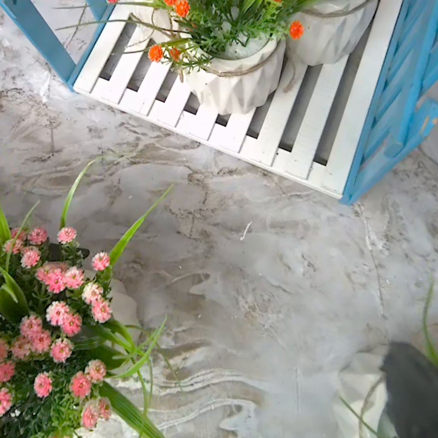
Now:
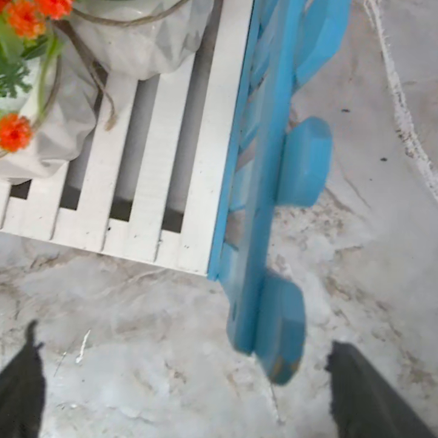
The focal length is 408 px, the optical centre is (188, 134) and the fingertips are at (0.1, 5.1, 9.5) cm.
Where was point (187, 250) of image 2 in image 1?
[330, 176]
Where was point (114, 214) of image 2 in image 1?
[281, 146]
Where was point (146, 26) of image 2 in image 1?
[335, 19]
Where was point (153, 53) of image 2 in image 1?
[328, 43]
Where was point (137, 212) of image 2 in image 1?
[297, 148]
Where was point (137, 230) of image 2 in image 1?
[296, 157]
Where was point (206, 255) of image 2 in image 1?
[343, 182]
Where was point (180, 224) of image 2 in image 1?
[326, 161]
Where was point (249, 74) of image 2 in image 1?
[386, 73]
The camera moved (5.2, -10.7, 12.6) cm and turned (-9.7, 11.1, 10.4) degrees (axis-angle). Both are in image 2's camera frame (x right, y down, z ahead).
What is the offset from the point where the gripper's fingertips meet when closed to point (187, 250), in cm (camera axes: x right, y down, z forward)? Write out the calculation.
In image 1: (330, 176)
Lens distortion: small
Without the rotation = (330, 176) rotated by (9.7, -11.1, -10.4) degrees = (245, 88)
Parallax in y = 88 - 250 = -162 px
Pixels from centre = 88 - 134 = -46 px
Depth = (focal length * move down - pixels from centre * move ahead) / parallax = (408 * (-10.7) - (-46) * 12.6) / (-162) = (-4365.6 - (-579.6)) / (-162) = -3786 / (-162) = 23.4 cm
Right of the camera: about 0.0 cm
Down from the camera: about 6.2 cm
From the fingertips = (right, down, depth) - fingertips = (0.0, 6.2, 23.4) - (0.1, 5.1, 9.5) = (-0.1, 1.1, 13.9) cm
Between the fingers? no
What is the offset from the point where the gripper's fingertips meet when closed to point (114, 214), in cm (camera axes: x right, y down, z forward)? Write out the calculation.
In image 1: (281, 146)
Lens distortion: small
Without the rotation = (281, 146) rotated by (9.7, -11.1, -10.4) degrees = (196, 68)
Parallax in y = 68 - 214 = -146 px
Pixels from centre = 68 - 134 = -66 px
Depth = (focal length * move down - pixels from centre * move ahead) / parallax = (408 * (-10.7) - (-66) * 12.6) / (-146) = (-4365.6 - (-831.6)) / (-146) = -3534 / (-146) = 24.2 cm
Right of the camera: about -4.4 cm
Down from the camera: about 4.4 cm
From the fingertips = (right, down, depth) - fingertips = (-4.4, 4.4, 24.2) - (0.1, 5.1, 9.5) = (-4.5, -0.7, 14.7) cm
Between the fingers? no
